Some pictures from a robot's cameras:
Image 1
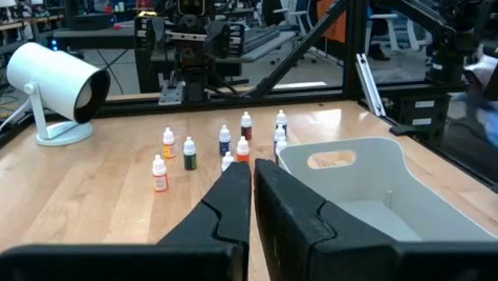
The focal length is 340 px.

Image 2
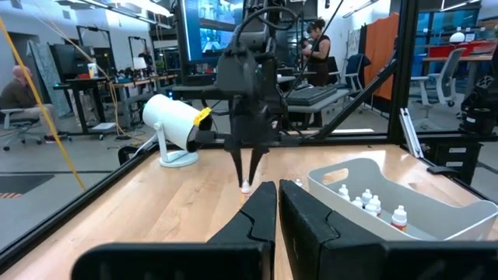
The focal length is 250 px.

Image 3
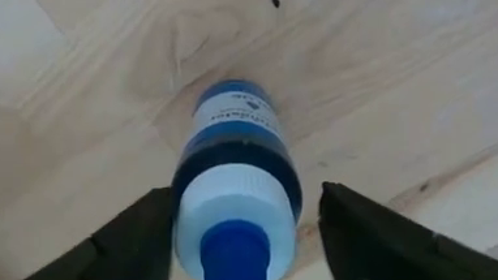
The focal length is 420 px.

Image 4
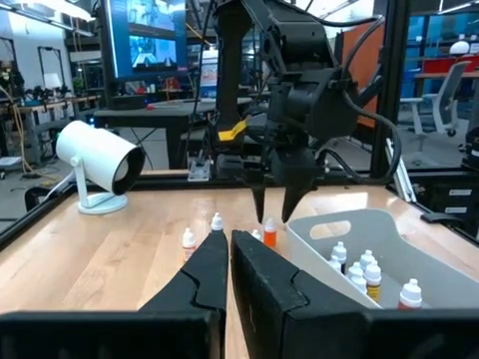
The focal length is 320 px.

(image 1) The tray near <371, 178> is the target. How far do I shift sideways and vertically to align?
170 mm right, 156 mm down
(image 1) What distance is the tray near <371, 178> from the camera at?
approximately 395 mm
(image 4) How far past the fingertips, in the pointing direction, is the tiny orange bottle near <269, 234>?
approximately 337 mm
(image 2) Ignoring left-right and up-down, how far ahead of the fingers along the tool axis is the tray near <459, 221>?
approximately 156 mm
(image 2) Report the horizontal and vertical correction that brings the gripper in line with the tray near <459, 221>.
242 mm right, 139 mm down
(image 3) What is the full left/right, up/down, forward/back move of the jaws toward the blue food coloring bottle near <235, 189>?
3 mm left, 9 mm up, 12 mm back
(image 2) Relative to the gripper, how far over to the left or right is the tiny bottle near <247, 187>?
19 mm left
